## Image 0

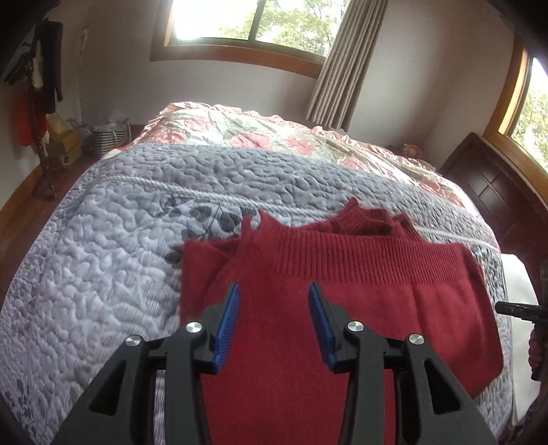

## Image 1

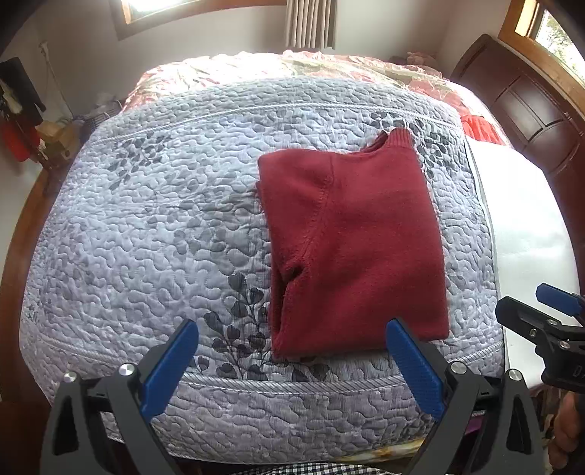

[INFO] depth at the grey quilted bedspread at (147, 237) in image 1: 13.1 inches.
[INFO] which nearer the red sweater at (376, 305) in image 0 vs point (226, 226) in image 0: The red sweater at (376, 305) in image 0.
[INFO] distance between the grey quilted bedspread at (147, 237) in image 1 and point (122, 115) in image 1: 18.9 inches.
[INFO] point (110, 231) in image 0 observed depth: 8.2 inches.
